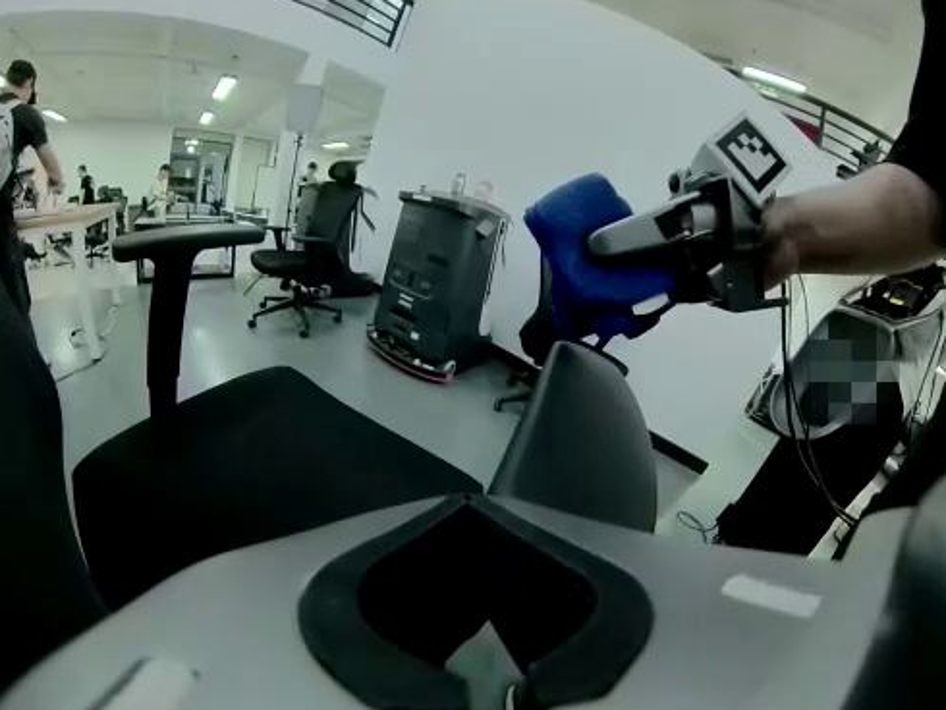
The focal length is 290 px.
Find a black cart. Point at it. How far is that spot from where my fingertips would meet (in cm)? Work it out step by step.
Where the fingertips would meet: pixel (484, 491), depth ≈ 11.0 cm
Black cart: pixel (431, 276), depth ≈ 154.2 cm
Ahead = object depth - fingertip depth = 154.2 - 11.0 = 143.2 cm
Right of the fingertips ≈ -18.4 cm
Down from the fingertips ≈ -49.2 cm
Straight-line distance = sqrt(ahead^2 + right^2 + down^2) = sqrt(143.2^2 + (-18.4)^2 + (-49.2)^2) = 152.5 cm
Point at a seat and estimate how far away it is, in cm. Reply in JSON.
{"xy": [248, 454], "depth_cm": 36.3}
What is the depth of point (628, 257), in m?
0.212
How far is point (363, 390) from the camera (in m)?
1.485
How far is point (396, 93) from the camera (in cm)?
248.0
